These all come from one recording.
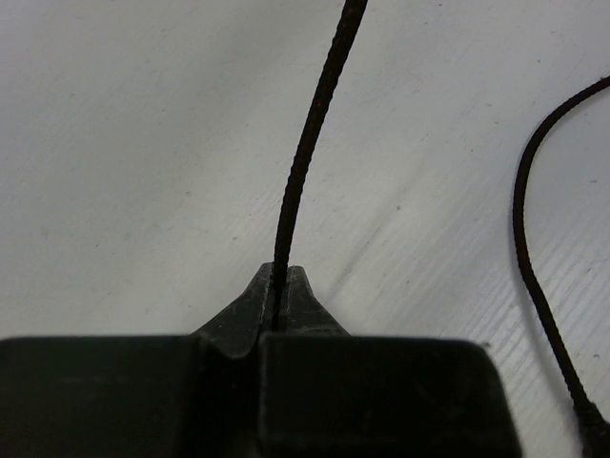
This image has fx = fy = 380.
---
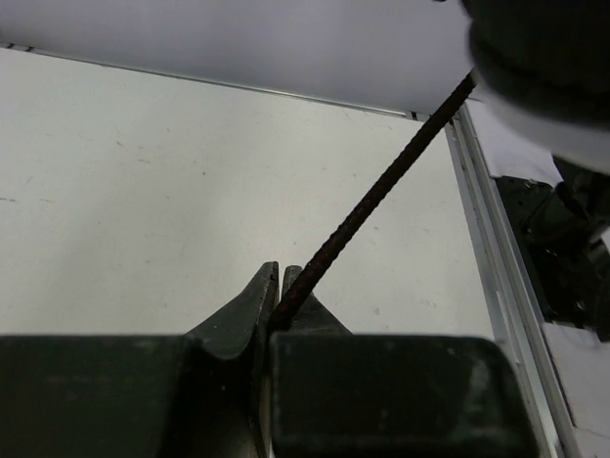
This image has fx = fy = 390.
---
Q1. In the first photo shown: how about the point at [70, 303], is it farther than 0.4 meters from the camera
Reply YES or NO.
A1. NO

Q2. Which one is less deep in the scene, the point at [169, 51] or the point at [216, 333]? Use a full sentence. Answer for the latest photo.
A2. Of the two, the point at [169, 51] and the point at [216, 333], the one nearest the camera is the point at [216, 333].

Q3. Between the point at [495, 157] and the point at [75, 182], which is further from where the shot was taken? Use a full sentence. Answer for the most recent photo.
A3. Of the two, the point at [75, 182] and the point at [495, 157], the farther is the point at [495, 157].

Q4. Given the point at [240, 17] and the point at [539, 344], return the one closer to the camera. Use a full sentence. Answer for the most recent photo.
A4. Of the point at [240, 17] and the point at [539, 344], the shallower in depth is the point at [539, 344].

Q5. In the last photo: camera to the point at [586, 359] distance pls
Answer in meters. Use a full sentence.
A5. From where the picture was taken, the point at [586, 359] is about 0.335 meters away.

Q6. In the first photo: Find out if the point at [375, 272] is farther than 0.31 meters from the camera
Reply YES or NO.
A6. NO

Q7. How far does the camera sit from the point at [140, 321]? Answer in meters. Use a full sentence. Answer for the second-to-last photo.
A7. From the look of it, the point at [140, 321] is 0.187 meters from the camera.

